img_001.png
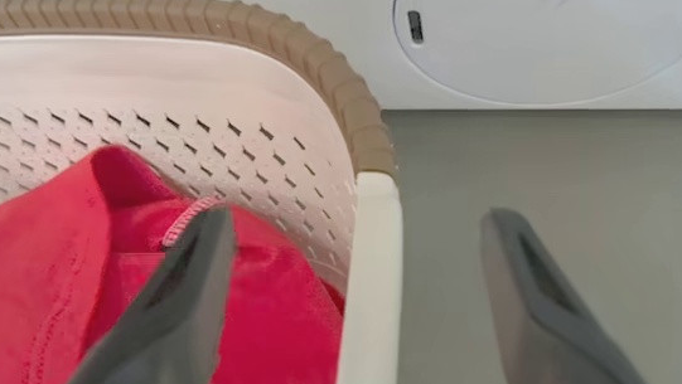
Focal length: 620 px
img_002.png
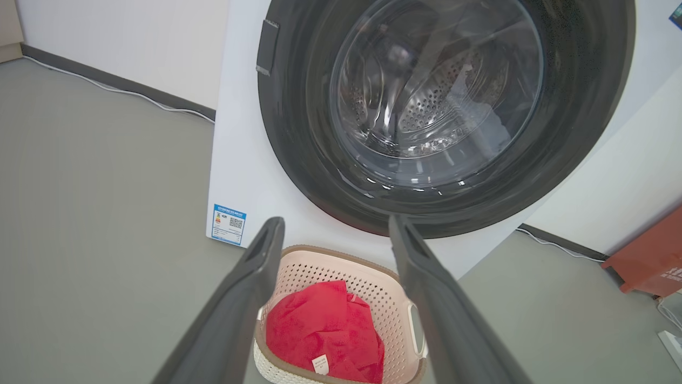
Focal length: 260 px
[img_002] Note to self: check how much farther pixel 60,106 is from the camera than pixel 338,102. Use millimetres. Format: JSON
{"estimate_mm": 433}
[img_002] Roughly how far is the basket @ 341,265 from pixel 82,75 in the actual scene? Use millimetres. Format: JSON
{"estimate_mm": 1394}
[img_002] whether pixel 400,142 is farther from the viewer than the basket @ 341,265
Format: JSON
{"estimate": false}
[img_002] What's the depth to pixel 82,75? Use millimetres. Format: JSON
{"estimate_mm": 1118}
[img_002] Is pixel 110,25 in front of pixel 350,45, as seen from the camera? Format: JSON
{"estimate": false}
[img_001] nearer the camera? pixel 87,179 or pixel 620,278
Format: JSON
{"estimate": "pixel 87,179"}
